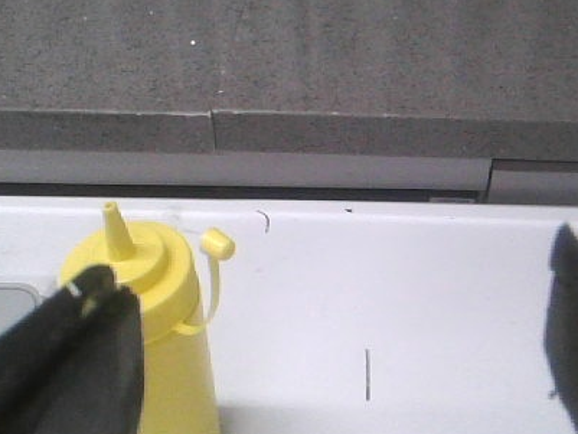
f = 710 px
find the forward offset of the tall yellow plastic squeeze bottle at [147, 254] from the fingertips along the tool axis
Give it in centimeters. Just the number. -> 18
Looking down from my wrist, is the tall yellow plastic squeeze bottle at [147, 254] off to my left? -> yep
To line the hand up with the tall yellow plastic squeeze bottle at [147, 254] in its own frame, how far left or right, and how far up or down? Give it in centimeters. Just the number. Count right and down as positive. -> [-8, 10]
